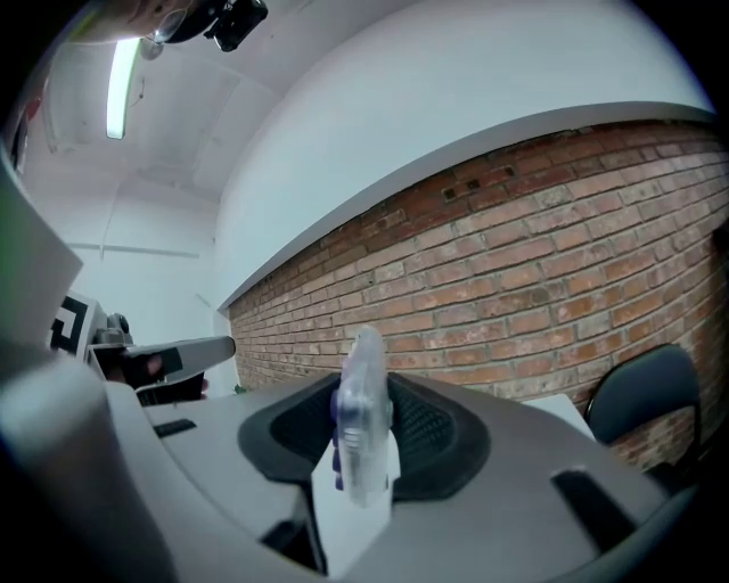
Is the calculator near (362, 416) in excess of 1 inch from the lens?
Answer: Yes.
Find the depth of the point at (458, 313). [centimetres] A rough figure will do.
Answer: 43
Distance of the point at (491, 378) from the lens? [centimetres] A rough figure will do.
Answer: 37
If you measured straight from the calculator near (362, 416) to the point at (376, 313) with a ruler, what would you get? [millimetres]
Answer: 502
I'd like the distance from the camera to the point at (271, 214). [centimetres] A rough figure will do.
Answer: 77
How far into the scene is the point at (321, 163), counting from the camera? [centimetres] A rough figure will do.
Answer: 56
